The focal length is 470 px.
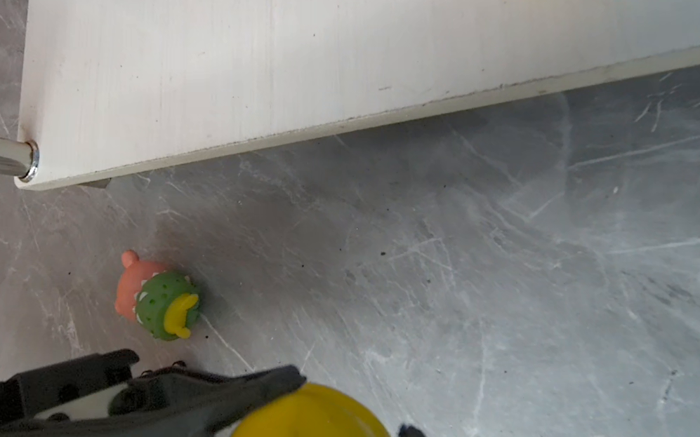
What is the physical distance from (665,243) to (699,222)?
0.014 m

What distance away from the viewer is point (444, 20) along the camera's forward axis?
0.630 ft

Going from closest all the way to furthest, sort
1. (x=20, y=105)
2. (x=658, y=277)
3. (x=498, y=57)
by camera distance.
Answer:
(x=498, y=57), (x=658, y=277), (x=20, y=105)

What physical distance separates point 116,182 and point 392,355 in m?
0.275

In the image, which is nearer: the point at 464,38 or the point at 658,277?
the point at 464,38

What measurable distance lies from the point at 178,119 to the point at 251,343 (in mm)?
142

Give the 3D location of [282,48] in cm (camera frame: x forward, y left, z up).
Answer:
(23.0, 3.5, 8.0)

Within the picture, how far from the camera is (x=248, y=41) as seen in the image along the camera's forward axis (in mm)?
241

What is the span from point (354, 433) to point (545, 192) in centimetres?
17.8

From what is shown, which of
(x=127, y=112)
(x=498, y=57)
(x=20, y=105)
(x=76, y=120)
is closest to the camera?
(x=498, y=57)

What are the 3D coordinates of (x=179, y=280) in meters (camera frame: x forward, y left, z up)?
(0.312, 0.116, -0.039)

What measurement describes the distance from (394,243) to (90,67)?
239mm

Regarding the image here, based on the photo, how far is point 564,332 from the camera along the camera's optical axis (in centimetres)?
22.6

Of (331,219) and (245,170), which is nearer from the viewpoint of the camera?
(331,219)

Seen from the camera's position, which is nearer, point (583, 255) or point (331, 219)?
point (583, 255)

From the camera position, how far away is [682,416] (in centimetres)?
20.6

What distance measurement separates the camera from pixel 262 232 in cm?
31.1

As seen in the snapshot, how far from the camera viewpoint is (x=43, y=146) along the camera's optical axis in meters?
0.332

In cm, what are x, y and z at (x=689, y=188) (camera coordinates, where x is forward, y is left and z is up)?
(20.8, -13.8, 1.2)

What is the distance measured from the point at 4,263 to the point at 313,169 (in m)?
0.390

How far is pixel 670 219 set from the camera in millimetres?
210

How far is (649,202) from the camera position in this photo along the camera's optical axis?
0.214m

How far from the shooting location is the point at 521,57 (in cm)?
17.7
